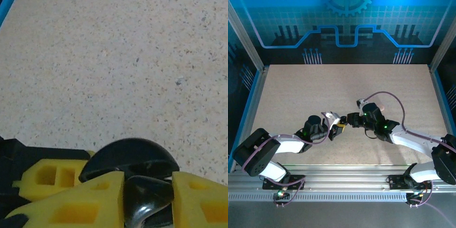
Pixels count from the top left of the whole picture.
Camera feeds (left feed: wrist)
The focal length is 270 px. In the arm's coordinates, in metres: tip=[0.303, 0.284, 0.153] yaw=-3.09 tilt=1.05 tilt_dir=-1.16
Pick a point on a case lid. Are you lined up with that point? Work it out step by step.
Case lid: at (129, 158)
Where the gripper would land, going straight down: (148, 185)
Offset right in the picture ≈ -0.017 m
Offset up in the picture ≈ 0.014 m
Picture right, in the arm's axes = (cos(yaw), sin(yaw)) = (cos(-3.09), sin(-3.09)) = (-0.999, -0.052)
Picture up, in the arm's axes = (-sin(yaw), cos(yaw)) = (0.052, -0.999)
Move = offset right × picture right + offset up × picture up = -0.017 × (-0.999, -0.052) + 0.014 × (0.052, -0.999) = (0.018, -0.013) m
New position = tip + move = (0.303, 0.284) + (0.018, -0.013) = (0.321, 0.271) m
Length of the move = √(0.018² + (-0.013)²) = 0.022 m
Lined up (within 0.02 m)? 0.022 ≥ 0.02, so no
